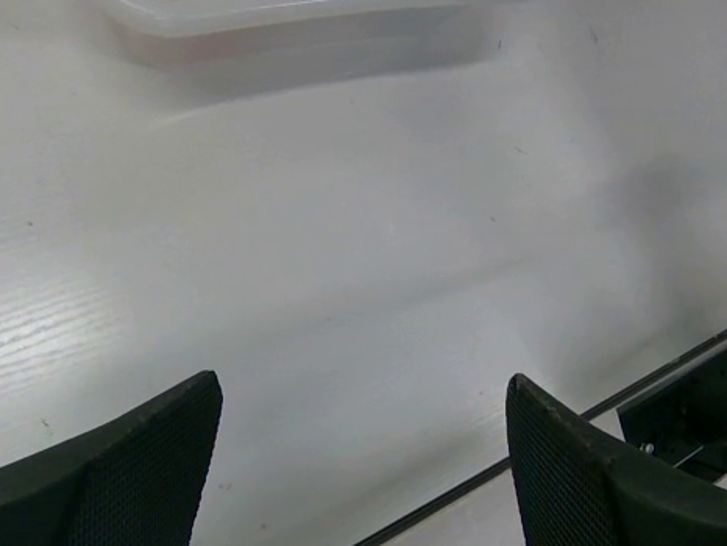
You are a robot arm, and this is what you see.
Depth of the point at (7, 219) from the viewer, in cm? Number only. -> 38.5
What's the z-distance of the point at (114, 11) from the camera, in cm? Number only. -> 31.3
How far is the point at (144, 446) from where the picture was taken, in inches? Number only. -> 4.1
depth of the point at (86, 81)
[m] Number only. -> 0.414
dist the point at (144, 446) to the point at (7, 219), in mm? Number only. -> 341
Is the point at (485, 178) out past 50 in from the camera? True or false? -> False
